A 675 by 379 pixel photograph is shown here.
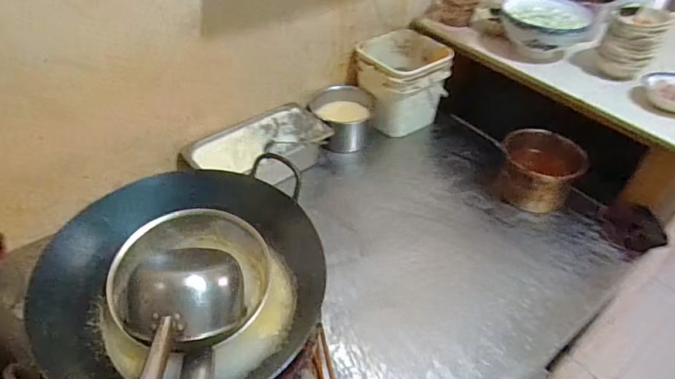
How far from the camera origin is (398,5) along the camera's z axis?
121.2 cm

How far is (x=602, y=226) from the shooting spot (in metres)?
1.011

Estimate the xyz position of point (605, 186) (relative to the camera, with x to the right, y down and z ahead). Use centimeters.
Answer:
(64.1, -0.6, 106.1)

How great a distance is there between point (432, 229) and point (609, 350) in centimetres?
104.2

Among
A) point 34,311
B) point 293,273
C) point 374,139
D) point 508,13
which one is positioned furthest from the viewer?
point 374,139

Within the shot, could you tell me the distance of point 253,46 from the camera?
1007mm

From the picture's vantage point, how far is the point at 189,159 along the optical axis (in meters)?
1.004

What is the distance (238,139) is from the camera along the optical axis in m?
1.086

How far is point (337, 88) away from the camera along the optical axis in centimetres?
119.1

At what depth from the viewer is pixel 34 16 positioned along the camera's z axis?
0.716m

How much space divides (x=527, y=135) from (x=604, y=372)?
1035 mm

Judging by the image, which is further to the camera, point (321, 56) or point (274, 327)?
point (321, 56)

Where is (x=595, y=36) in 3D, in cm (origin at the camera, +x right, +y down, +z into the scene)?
(59.7, -35.5, 102.7)

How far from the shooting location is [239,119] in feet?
3.587

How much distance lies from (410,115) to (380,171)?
185mm

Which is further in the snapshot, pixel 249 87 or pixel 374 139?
pixel 374 139

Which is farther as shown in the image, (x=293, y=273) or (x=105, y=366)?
(x=293, y=273)

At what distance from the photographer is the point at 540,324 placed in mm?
818

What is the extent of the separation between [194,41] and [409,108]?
558 millimetres

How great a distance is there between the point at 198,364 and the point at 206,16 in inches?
26.38

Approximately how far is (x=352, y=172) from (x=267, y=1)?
1.440 ft

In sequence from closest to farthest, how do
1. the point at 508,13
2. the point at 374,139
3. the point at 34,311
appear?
the point at 34,311, the point at 508,13, the point at 374,139

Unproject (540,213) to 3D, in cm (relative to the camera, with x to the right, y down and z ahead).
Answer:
(46.2, 5.6, 101.1)
